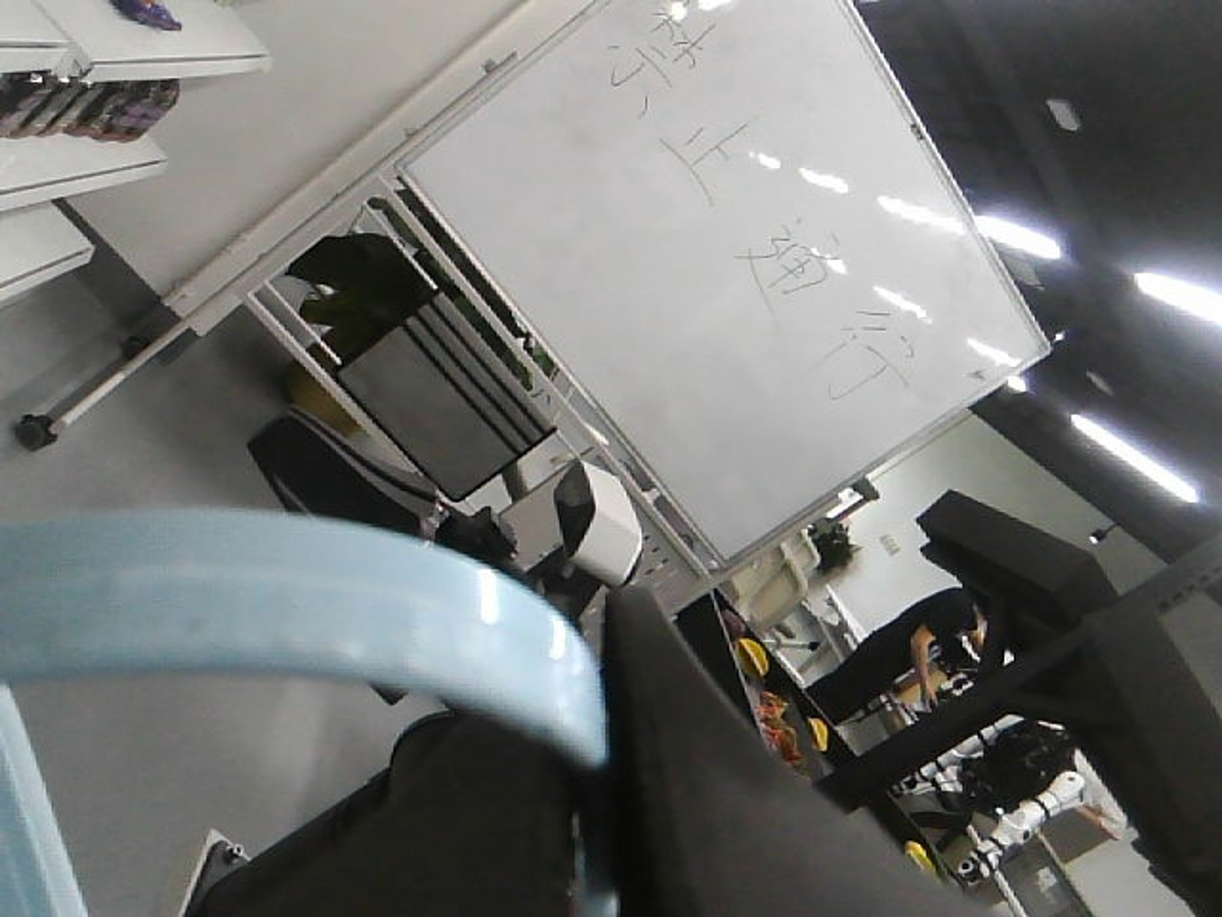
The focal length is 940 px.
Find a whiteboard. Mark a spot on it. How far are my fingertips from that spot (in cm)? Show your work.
Where the fingertips would meet: at (585, 656), depth: about 12.0 cm
Whiteboard: at (701, 191), depth: about 193.6 cm
Ahead = object depth - fingertip depth = 193.6 - 12.0 = 181.6 cm
Right of the fingertips: about 24.2 cm
Down from the fingertips: about -49.9 cm
Distance = sqrt(ahead^2 + right^2 + down^2) = sqrt(181.6^2 + 24.2^2 + (-49.9)^2) = 189.9 cm
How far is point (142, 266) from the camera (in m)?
2.228
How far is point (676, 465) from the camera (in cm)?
212.7
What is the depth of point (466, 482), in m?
2.081
